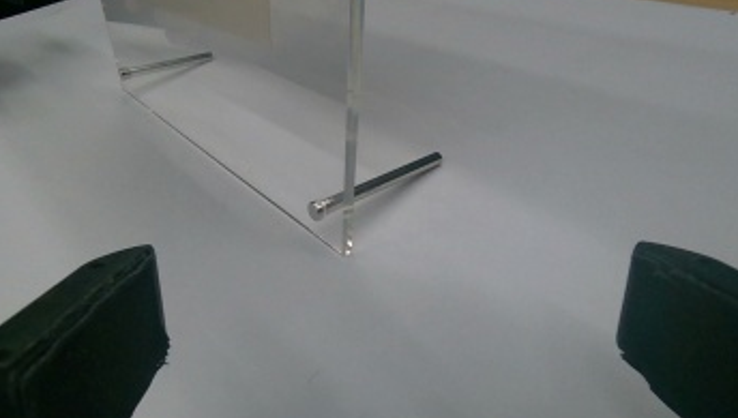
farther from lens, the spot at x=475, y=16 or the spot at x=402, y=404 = spot at x=475, y=16
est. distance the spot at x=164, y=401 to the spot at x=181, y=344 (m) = 0.02
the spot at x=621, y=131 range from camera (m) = 0.22
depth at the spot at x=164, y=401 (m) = 0.14
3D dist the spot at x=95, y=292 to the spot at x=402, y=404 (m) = 0.09
